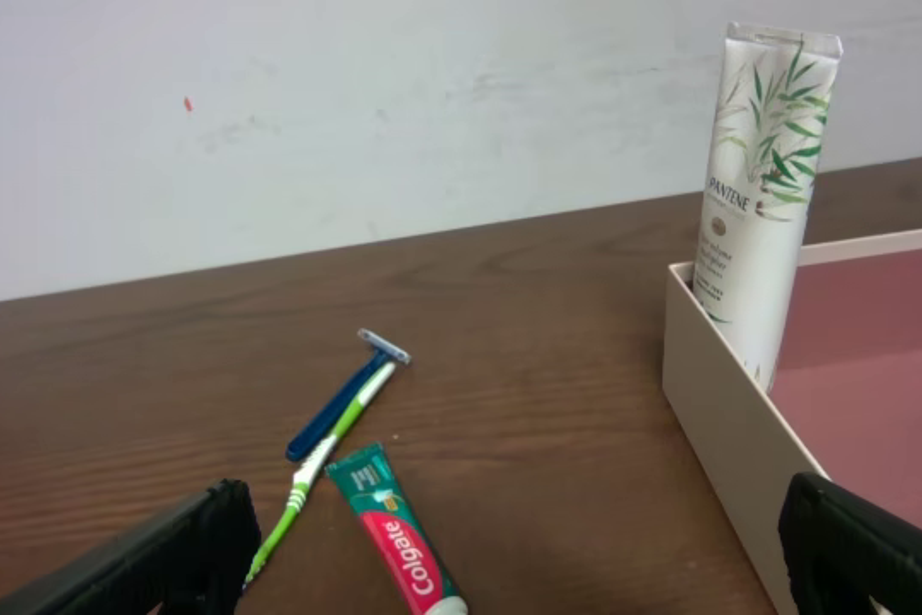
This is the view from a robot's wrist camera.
As far as I can tell, the toothpaste tube at (361, 475) is 31.4cm from the camera.
The green toothbrush lies ahead of the gripper tips, along the gripper axis, by 17.7cm.
To be in line with the toothpaste tube at (361, 475), the fingertips should slide 8.1cm left.
Relative to my fingers, the green toothbrush is on my left.
